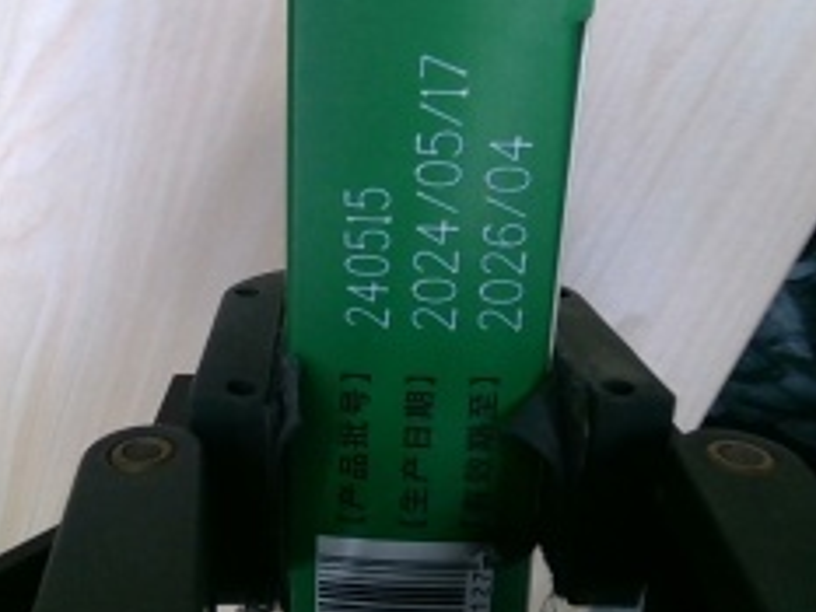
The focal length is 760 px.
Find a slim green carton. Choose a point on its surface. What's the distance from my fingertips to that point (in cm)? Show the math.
Where the fingertips would meet: pixel (393, 348), depth ≈ 11.4 cm
Slim green carton: pixel (436, 33), depth ≈ 7.6 cm
Ahead = object depth - fingertip depth = 7.6 - 11.4 = -3.8 cm
Right of the fingertips ≈ 0.1 cm
Down from the fingertips ≈ -3.4 cm
Distance = √(ahead² + right² + down²) = √((-3.8)² + 0.1² + (-3.4)²) = 5.1 cm
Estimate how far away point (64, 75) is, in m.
0.252
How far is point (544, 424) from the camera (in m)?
0.084
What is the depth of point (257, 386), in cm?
7.8
